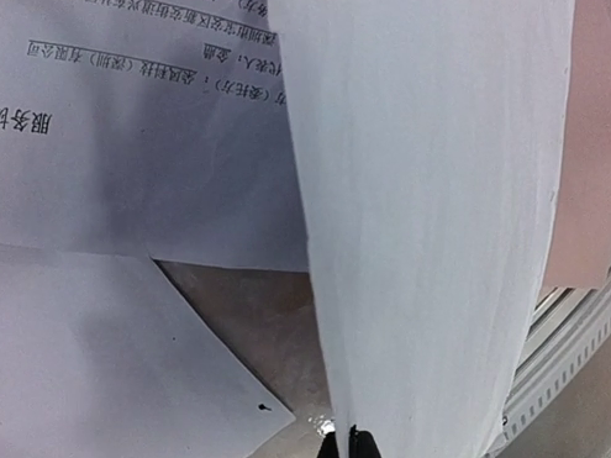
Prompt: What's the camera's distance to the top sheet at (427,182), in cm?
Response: 17.7

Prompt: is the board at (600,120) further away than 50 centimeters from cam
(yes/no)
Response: no

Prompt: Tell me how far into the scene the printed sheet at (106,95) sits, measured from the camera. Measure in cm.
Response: 11.1

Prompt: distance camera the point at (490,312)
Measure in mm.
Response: 231

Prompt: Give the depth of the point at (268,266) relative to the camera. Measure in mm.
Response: 153

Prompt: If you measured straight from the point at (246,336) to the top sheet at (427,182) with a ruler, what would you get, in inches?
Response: 4.0

